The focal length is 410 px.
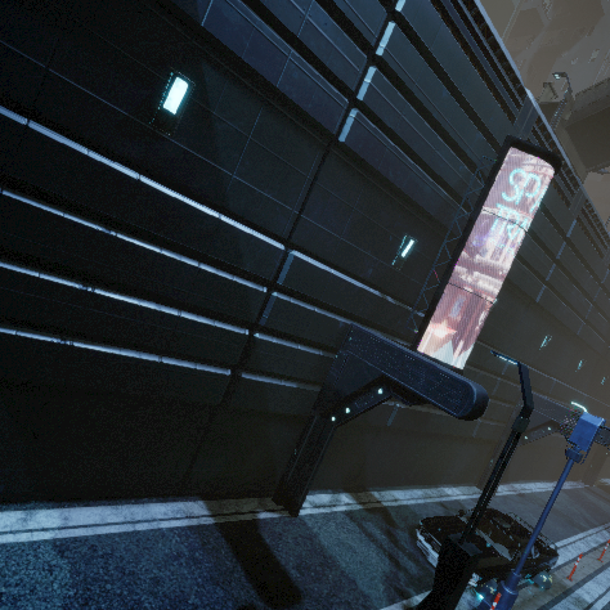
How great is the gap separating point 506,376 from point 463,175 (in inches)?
372

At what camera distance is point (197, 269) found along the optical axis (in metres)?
7.46

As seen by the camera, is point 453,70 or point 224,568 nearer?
point 224,568

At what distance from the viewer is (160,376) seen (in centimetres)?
767

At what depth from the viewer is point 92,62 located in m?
5.84

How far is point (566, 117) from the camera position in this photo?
1986cm

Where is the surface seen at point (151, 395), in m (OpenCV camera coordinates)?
(-2.84, 1.69, 7.68)

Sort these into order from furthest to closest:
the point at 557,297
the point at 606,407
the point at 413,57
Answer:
the point at 606,407 > the point at 557,297 > the point at 413,57

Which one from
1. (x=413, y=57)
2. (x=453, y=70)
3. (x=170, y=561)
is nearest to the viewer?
(x=170, y=561)

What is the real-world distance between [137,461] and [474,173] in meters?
11.1

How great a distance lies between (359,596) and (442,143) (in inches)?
409

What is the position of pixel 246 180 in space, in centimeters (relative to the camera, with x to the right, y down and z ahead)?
(-108, -231, 771)

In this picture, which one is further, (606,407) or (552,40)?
(552,40)

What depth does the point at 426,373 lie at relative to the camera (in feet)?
27.5

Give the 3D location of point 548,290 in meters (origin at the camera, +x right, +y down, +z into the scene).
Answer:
(9.91, -0.60, 16.51)

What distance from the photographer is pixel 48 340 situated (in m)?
6.40

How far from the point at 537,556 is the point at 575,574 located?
3.84 meters

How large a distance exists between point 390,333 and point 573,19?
51.6 metres

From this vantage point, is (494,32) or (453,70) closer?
(453,70)

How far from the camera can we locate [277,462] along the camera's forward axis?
10.6 metres

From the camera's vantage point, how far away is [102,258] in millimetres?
6486

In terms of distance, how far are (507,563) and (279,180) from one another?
36.6 feet

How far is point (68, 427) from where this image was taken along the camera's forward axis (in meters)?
7.20
